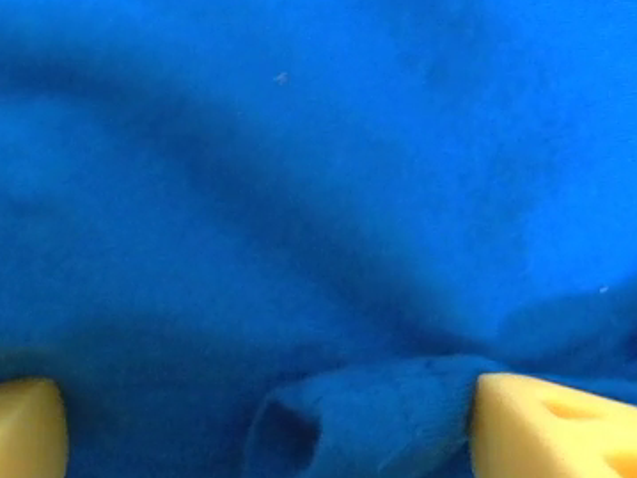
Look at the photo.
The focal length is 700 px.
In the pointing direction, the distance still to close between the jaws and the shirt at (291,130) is 1.7 cm.
